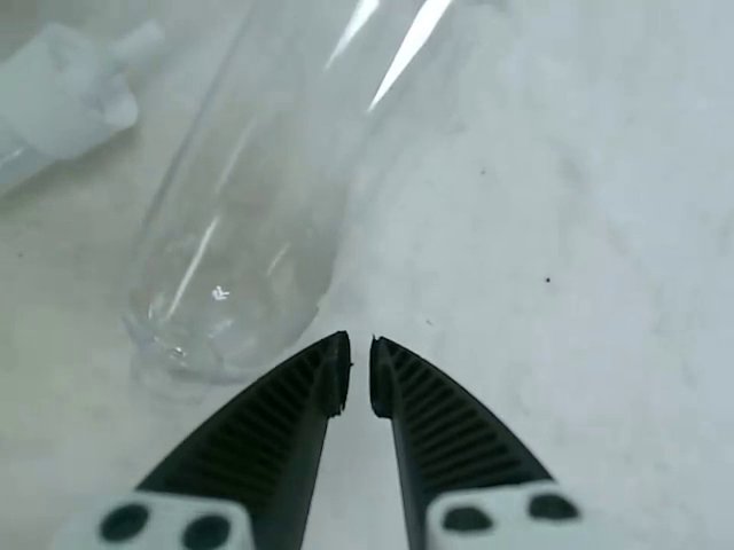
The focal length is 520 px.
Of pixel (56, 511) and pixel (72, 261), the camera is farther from pixel (56, 511).
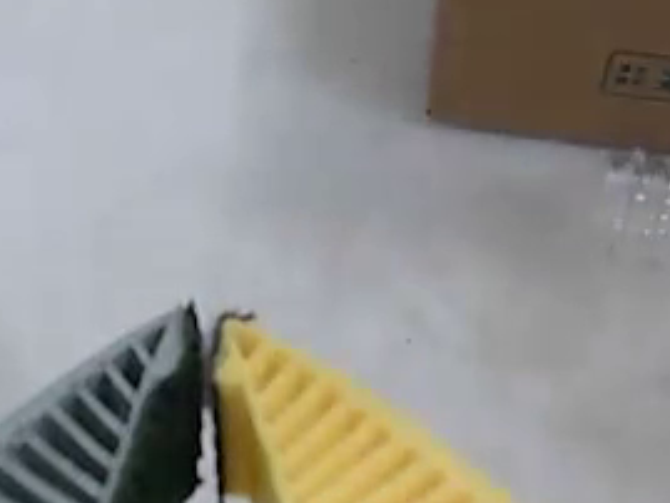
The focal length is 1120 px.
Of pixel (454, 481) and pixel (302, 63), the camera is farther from pixel (302, 63).
